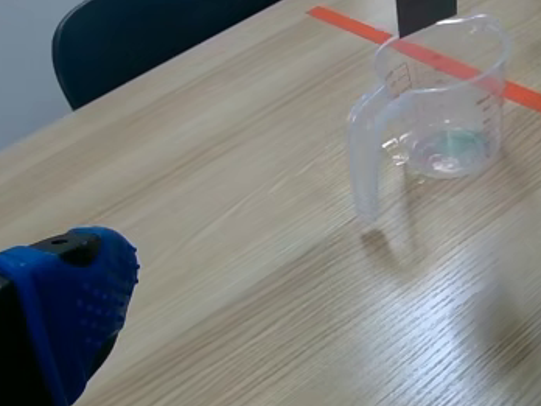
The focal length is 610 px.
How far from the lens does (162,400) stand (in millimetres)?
372

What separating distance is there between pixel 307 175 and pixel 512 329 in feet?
0.709

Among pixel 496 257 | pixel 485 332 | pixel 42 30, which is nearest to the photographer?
pixel 485 332

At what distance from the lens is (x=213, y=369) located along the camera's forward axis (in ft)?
1.237

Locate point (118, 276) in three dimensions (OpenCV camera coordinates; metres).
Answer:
(-0.026, 0.013, 0.107)

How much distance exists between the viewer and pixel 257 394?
353 mm

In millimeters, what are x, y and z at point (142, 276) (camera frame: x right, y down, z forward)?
(-94, 55, 464)

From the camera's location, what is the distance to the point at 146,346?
41.0cm

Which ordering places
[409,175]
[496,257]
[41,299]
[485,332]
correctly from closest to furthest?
[41,299] → [485,332] → [496,257] → [409,175]

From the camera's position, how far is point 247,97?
24.29 inches

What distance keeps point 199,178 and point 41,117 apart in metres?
0.674

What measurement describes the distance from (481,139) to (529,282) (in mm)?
112

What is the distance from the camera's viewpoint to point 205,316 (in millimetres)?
413

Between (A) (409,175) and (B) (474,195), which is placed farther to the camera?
(A) (409,175)

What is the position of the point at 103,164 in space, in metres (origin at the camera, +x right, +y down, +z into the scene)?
(-0.159, -0.037, 0.605)

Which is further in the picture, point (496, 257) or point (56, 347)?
point (496, 257)

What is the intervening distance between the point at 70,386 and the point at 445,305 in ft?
0.964

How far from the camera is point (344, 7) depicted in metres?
0.704

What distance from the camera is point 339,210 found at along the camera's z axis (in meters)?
0.448

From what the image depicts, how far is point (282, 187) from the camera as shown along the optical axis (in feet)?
1.613

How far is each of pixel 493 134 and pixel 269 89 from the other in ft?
0.847

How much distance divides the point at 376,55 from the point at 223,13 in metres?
0.393
